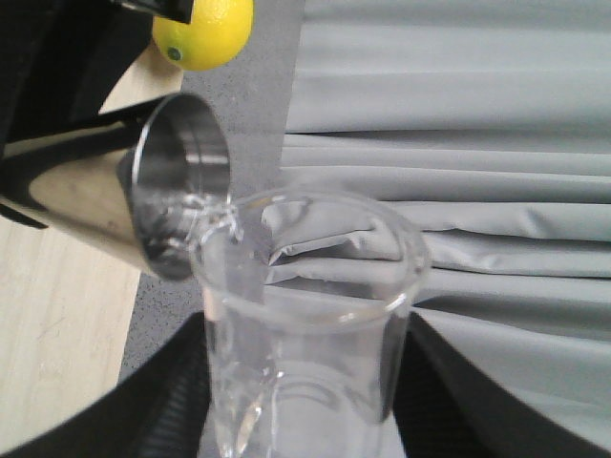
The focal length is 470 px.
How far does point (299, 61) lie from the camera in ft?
2.419

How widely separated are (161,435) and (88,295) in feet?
0.781

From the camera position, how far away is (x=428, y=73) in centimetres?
67.5

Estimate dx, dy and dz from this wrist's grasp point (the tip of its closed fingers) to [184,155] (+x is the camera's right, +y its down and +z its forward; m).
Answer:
(-0.035, -0.049, 0.011)

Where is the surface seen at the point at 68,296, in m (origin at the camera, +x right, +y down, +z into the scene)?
(-0.136, 0.044, 0.267)

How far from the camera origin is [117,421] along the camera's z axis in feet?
0.228

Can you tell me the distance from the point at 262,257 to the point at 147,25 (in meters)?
0.117

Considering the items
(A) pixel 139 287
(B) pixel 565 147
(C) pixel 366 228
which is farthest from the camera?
(B) pixel 565 147

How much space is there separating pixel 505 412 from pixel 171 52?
0.914ft

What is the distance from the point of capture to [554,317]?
1.891 ft

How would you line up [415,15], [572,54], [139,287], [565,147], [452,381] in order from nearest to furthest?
1. [452,381]
2. [139,287]
3. [565,147]
4. [572,54]
5. [415,15]

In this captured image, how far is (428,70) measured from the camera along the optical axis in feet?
2.258

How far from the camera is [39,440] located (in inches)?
2.53

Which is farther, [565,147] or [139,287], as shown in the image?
[565,147]

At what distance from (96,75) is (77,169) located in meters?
0.049

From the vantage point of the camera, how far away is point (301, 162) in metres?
0.688

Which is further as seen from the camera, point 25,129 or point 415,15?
point 415,15

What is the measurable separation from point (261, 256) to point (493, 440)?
5.2 cm

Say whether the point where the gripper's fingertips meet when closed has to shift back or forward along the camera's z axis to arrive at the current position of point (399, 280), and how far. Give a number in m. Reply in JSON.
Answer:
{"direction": "forward", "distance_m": 0.038}

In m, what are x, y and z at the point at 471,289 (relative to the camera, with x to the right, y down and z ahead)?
(0.199, 0.087, 0.577)

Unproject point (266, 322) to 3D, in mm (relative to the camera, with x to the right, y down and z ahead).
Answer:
(-6, 15, 68)

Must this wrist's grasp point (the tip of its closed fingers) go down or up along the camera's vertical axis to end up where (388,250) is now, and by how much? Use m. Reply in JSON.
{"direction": "up", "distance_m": 0.022}

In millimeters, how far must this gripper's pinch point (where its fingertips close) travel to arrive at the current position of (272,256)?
31

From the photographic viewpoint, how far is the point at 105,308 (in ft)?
0.986

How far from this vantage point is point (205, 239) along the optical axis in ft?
0.253

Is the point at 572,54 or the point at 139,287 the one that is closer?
the point at 139,287

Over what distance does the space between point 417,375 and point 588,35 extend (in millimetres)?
770
